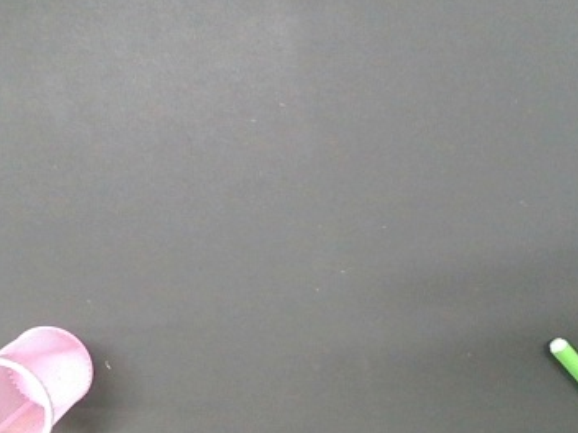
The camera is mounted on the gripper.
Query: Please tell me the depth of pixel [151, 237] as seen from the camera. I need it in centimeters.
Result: It's roughly 56.1 centimeters from the lens.
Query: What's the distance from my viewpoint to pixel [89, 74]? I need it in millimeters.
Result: Roughly 546 millimeters from the viewpoint.
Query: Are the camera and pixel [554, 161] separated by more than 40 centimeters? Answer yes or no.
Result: Yes.
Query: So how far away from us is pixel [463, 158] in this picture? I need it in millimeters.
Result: Pixel [463, 158] sits about 528 millimeters away.
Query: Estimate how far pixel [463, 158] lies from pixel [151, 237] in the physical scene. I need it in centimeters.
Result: Straight line: 27.5 centimeters.
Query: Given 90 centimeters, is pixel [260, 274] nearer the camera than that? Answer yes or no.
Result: Yes.
